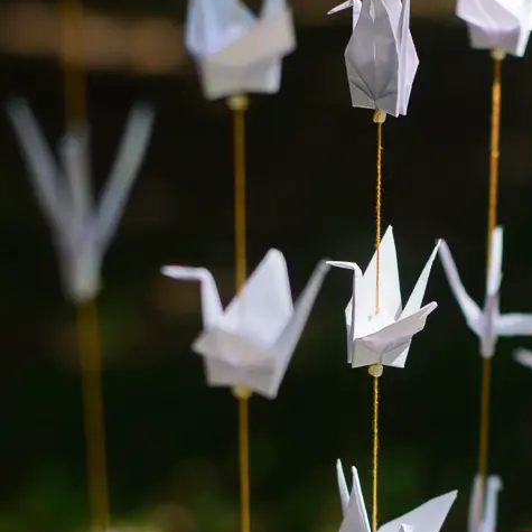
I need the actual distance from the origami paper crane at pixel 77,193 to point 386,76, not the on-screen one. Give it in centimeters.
11.0
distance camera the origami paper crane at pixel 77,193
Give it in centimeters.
69.2
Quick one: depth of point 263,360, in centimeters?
71.3
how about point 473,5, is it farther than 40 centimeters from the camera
yes
